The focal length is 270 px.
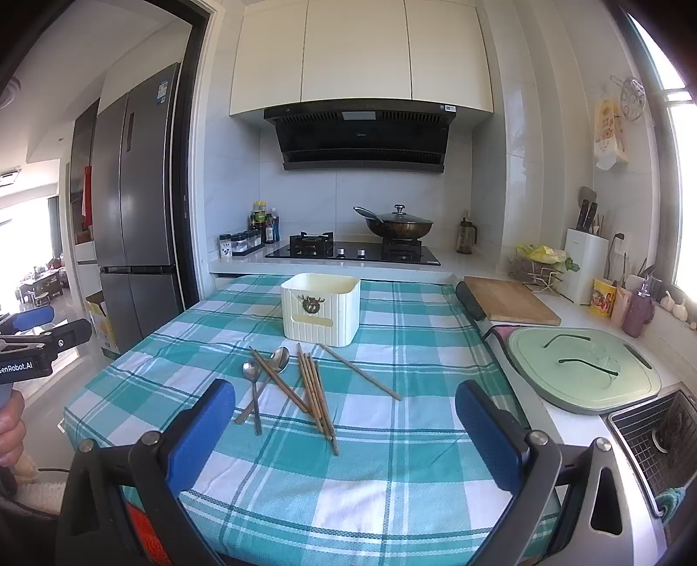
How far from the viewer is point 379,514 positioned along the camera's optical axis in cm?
22.8

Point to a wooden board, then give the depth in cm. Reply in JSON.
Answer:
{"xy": [509, 300], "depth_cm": 62.8}

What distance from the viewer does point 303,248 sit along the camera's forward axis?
1.248m

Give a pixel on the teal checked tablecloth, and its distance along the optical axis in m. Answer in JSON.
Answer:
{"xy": [392, 434], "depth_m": 0.352}

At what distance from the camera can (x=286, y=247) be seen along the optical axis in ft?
4.347

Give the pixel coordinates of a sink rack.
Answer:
[653,434]

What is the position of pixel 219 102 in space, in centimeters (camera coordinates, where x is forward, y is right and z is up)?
(90.1, -58.9, 94.0)

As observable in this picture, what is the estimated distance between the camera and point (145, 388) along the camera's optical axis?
397 mm

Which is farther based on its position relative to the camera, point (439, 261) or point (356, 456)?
point (439, 261)

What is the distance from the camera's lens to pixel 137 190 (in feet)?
3.134

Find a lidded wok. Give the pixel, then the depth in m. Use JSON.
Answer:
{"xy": [397, 226], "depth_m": 1.095}

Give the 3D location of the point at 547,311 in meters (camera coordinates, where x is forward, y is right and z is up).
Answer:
(0.560, 0.539, -0.028)

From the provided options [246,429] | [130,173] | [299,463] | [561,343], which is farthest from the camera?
[130,173]

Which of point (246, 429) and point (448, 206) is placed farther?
point (448, 206)

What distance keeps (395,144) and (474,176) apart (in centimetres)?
47.4

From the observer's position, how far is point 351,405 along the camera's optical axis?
0.413 m

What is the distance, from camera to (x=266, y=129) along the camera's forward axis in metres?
1.359

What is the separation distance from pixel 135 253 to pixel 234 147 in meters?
0.762

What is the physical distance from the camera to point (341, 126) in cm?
114.0

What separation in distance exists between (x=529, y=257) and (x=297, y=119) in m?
1.204

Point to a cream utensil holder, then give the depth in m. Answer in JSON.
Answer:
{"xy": [320, 308], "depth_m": 0.557}

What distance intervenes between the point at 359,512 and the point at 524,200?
1166mm

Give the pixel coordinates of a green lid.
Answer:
(583,370)
